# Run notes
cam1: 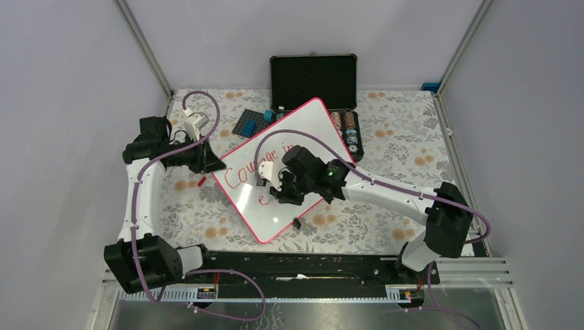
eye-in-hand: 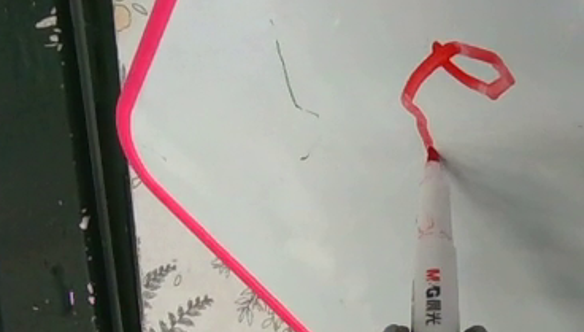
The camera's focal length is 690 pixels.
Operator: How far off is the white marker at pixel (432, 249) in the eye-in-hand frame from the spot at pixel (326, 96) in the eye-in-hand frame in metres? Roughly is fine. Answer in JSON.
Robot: {"value_m": 0.06}
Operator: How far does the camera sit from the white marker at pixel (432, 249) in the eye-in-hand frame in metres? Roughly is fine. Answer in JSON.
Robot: {"value_m": 0.15}
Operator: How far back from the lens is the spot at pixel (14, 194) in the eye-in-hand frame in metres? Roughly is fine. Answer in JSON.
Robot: {"value_m": 0.31}
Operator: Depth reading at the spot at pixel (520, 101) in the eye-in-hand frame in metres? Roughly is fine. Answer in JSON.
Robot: {"value_m": 0.16}
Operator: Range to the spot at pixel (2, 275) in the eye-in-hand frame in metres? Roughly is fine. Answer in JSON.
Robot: {"value_m": 0.31}
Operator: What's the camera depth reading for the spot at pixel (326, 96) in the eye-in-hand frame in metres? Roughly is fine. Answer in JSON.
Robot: {"value_m": 0.19}
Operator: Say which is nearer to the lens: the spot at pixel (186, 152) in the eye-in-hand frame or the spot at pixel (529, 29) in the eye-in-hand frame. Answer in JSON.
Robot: {"value": "spot at pixel (529, 29) in the eye-in-hand frame"}
